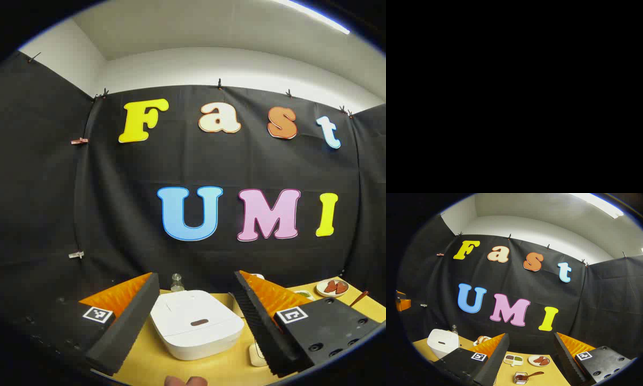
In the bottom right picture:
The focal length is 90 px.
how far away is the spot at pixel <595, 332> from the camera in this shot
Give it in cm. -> 51.2
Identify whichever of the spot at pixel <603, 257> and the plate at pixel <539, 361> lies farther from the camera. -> spot at pixel <603, 257>
